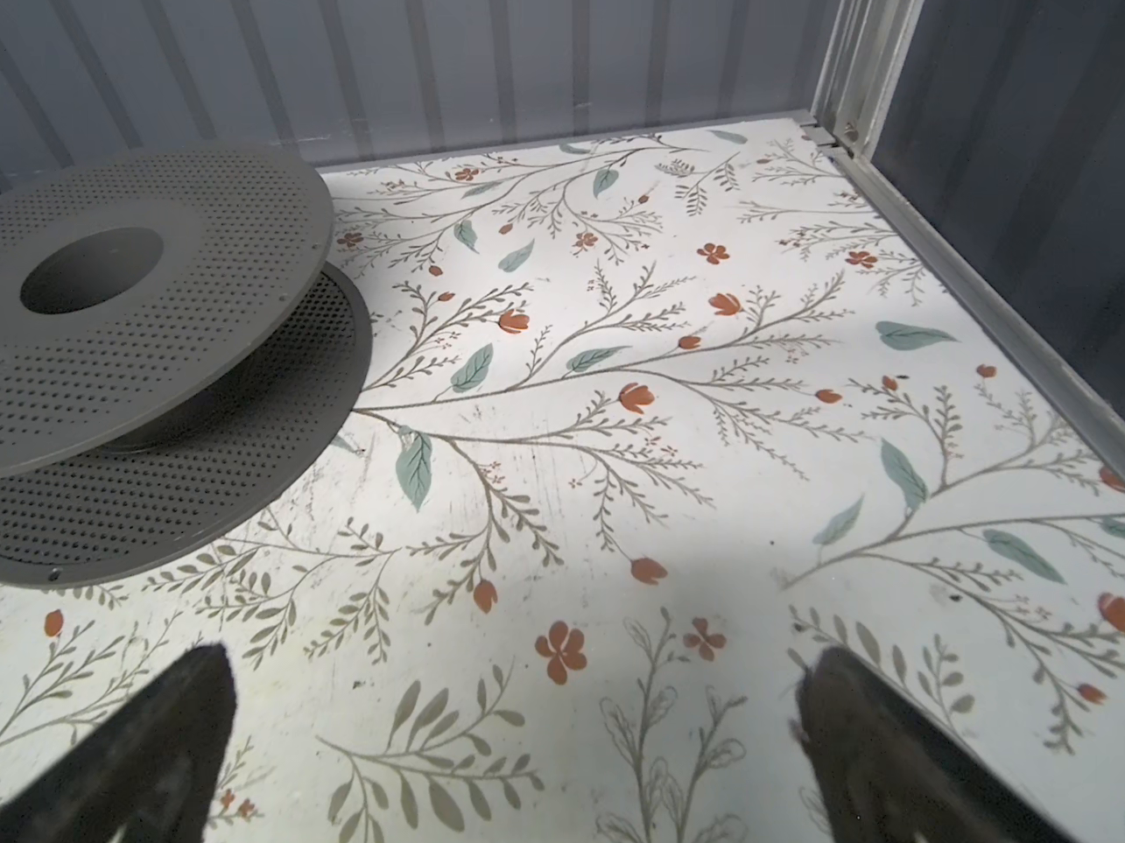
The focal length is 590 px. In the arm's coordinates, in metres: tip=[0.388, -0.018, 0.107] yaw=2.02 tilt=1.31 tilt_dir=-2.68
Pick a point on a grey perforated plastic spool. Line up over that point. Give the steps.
Grey perforated plastic spool: at (80, 522)
Spot straight below the gripper: (535, 829)
Gap right in the picture ≈ -0.181 m
Gap up in the picture ≈ 0.098 m
Picture right, in the arm's axes = (cos(yaw), sin(yaw)) = (cos(2.02), sin(2.02)) = (-0.434, 0.901)
Picture up, in the arm's axes = (-sin(yaw), cos(yaw)) = (-0.901, -0.434)
Move = gap right · picture right + gap up · picture up = -0.181 · (-0.434, 0.901) + 0.098 · (-0.901, -0.434) = (-0.010, -0.206) m
Target = tip + move = (0.388, -0.018) + (-0.010, -0.206) = (0.378, -0.224) m
Distance to move = √((-0.010)² + (-0.206)²) = 0.206 m
Lined up to begin with (within 0.02 m)? 0.206 ≥ 0.02, so no
